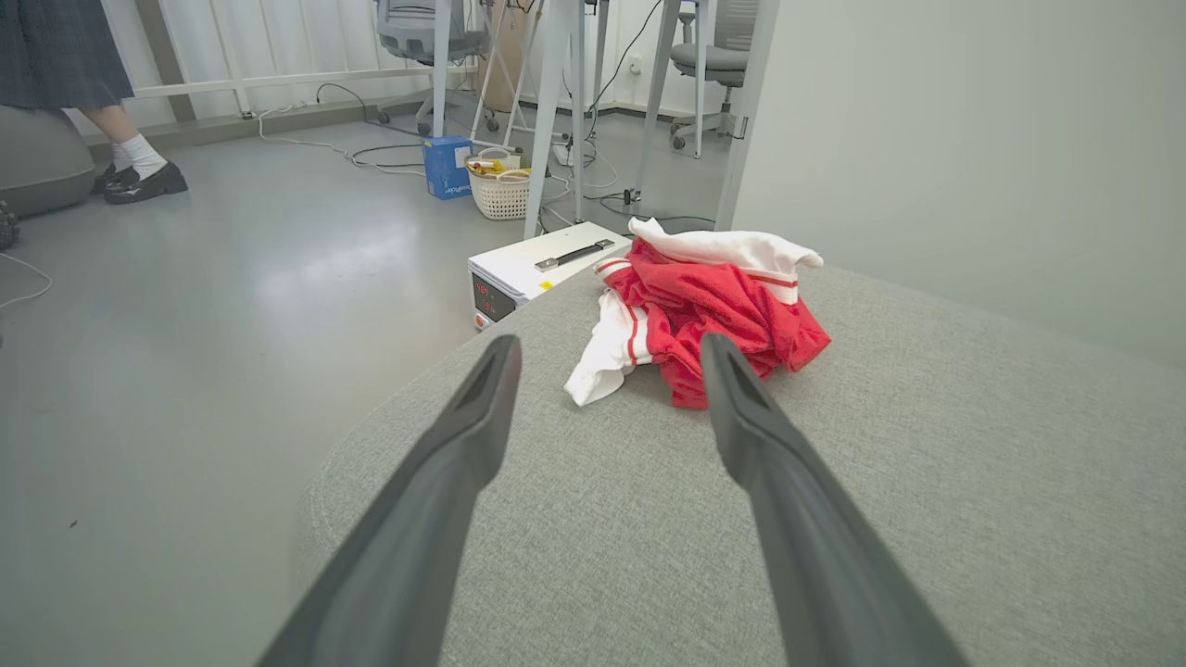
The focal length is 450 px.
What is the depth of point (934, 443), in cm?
26.9
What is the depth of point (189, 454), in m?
0.70
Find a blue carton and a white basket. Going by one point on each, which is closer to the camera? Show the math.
Blue carton: pixel (447, 168), depth: about 158.7 cm
White basket: pixel (500, 193), depth: about 143.4 cm
Depths: 143.4 < 158.7
Closer: white basket
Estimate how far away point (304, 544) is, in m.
0.26
